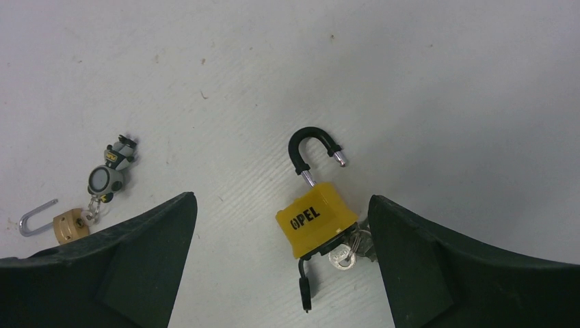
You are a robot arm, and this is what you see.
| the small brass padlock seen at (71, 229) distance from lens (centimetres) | 26.9 |
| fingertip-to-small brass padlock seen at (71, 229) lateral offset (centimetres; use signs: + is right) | -19.5 |
